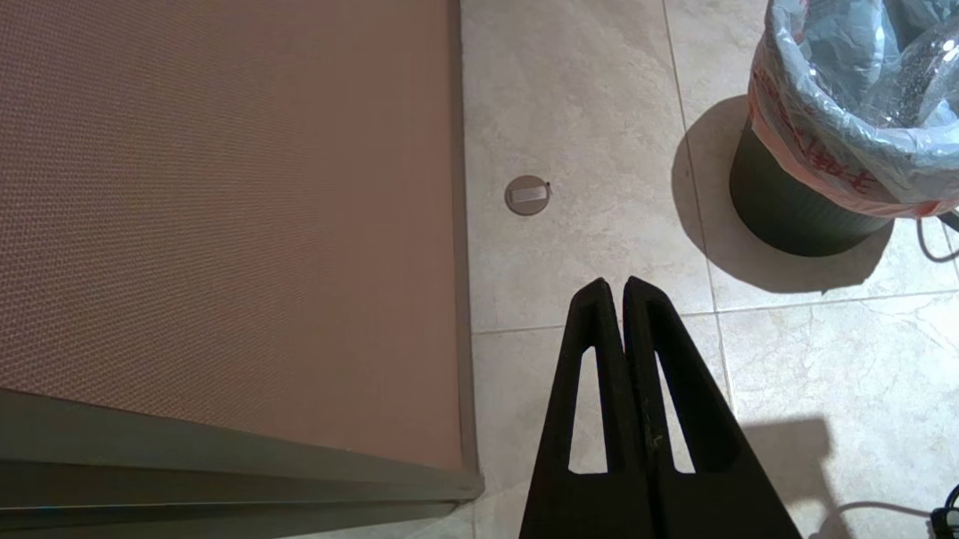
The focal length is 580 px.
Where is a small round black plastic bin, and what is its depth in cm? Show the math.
Position in the image: (789, 215)
Opposite edges: (732, 164), (852, 246)
Span in pixels = √((852 − 732)² + (246 − 164)²) = 145 px
True span ≈ 17.8 cm
Depth = focal length × true span / span in pixels = 580 × 17.8 / 145 = 71.2 cm
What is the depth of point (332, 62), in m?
0.34
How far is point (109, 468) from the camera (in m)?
0.15
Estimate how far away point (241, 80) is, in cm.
23.8
